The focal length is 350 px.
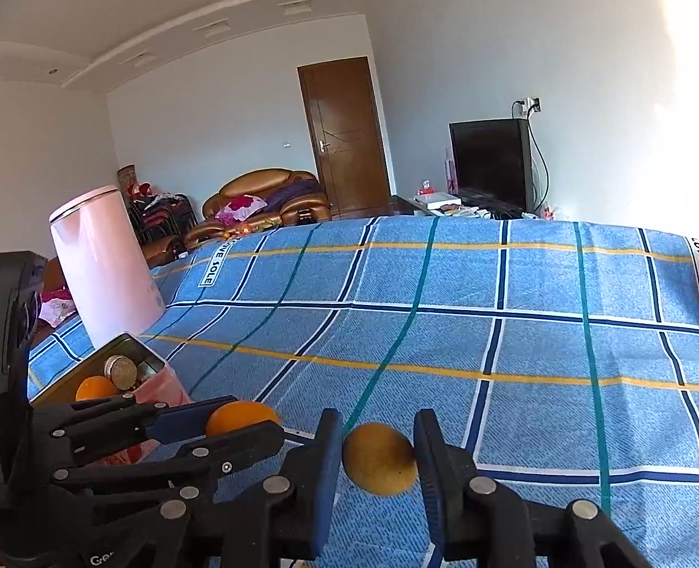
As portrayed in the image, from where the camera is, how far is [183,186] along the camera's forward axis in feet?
12.927

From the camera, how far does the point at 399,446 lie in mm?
104

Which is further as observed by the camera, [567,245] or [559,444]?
[567,245]

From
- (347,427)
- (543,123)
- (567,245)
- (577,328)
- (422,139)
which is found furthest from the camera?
(422,139)

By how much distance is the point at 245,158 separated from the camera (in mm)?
3967

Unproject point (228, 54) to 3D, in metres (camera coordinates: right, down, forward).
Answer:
(-1.558, -2.950, 3.455)

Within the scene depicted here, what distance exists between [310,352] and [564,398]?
20.4 centimetres

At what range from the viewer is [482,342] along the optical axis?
0.827 ft

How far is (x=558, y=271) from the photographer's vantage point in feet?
0.912

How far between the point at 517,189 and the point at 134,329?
1540mm

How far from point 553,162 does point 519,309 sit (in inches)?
55.39

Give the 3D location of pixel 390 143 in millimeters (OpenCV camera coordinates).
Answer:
(498, -1820, 4152)

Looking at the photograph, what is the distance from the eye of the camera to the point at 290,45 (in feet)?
11.631

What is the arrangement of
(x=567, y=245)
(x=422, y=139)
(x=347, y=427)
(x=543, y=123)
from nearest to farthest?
(x=347, y=427)
(x=567, y=245)
(x=543, y=123)
(x=422, y=139)

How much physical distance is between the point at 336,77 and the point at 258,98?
999 mm

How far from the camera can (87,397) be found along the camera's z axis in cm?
23.8

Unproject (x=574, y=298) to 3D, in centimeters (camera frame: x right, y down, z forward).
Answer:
(19.8, 0.7, 25.8)

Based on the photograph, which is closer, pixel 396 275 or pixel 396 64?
pixel 396 275

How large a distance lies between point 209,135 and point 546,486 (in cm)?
456.4

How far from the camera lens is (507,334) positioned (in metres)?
0.254

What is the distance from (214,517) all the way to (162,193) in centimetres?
462.9

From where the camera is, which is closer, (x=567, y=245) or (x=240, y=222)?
(x=567, y=245)

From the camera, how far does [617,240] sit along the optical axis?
10.43 inches
